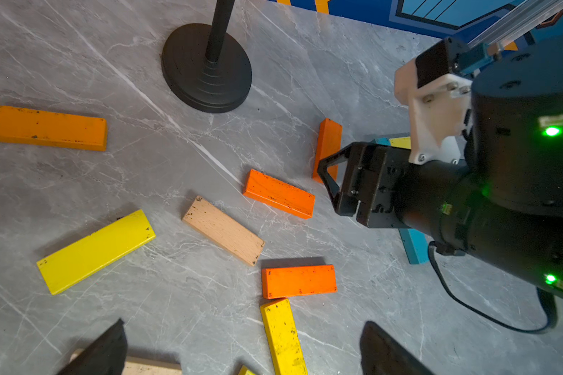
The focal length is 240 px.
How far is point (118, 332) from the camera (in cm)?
8.6
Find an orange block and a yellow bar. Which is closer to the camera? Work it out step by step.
Orange block: pixel (266, 189), depth ≈ 28.4 cm
Yellow bar: pixel (106, 245), depth ≈ 21.5 cm
Depths: 21.5 < 28.4
Closer: yellow bar
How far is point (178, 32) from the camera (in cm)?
29.4
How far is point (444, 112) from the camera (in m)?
0.20
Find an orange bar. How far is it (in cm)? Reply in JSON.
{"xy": [309, 280], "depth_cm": 27.4}
